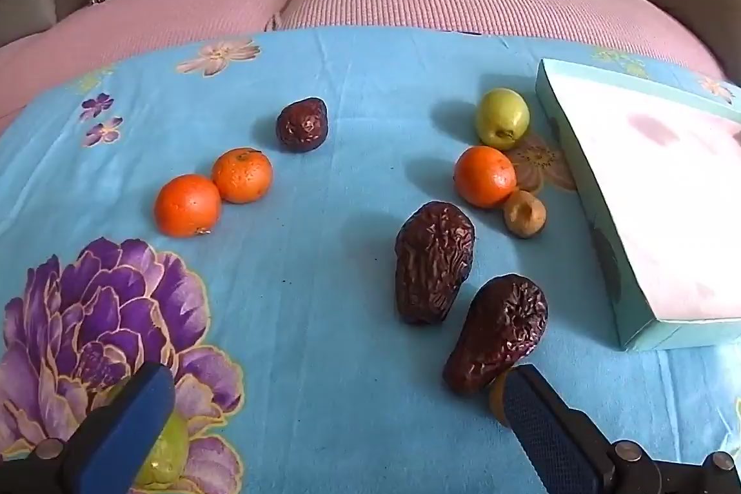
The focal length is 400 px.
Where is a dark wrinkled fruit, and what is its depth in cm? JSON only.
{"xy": [437, 238], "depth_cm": 16.8}
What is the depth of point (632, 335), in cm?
13.9
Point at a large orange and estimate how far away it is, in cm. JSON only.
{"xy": [484, 174], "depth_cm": 19.8}
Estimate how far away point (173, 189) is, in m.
0.203
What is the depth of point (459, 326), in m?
0.171
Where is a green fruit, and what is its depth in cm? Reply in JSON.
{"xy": [502, 115], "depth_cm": 22.6}
